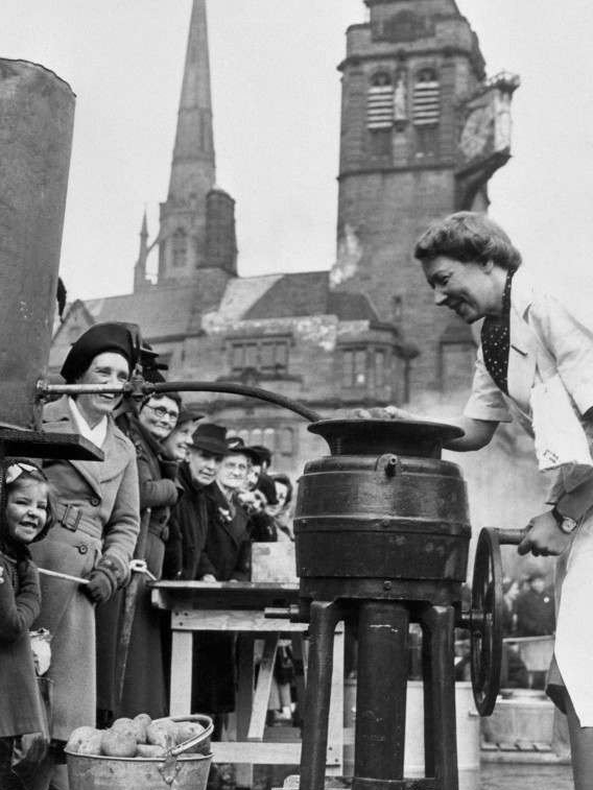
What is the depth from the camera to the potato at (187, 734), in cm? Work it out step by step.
Edge pixels: (176, 730), (204, 729)
Physical size across the view: about 6.9 cm
Apparent size = sqrt((204 - 176)^2 + (730 - 729)^2) = 28 px
Focal length: about 1210 px
Depth = focal length * physical size / apparent size = 1210 * 6.9 / 28 = 298.2 cm
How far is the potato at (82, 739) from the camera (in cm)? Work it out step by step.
Edge pixels: (66, 744), (99, 743)
Physical size across the view: about 8.1 cm
Apparent size = sqrt((99 - 66)^2 + (744 - 743)^2) = 33 px
Depth = focal length * physical size / apparent size = 1210 * 8.1 / 33 = 297.0 cm
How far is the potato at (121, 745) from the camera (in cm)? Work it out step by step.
Edge pixels: (100, 743), (137, 743)
Physical size across the view: about 8.8 cm
Apparent size = 137 - 100 = 37 px
Depth = focal length * physical size / apparent size = 1210 * 8.8 / 37 = 287.8 cm
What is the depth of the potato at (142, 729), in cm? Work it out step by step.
Edge pixels: (139, 714), (147, 743)
Physical size across the view: about 7.4 cm
Apparent size = sqrt((147 - 139)^2 + (743 - 714)^2) = 30 px
Depth = focal length * physical size / apparent size = 1210 * 7.4 / 30 = 298.5 cm
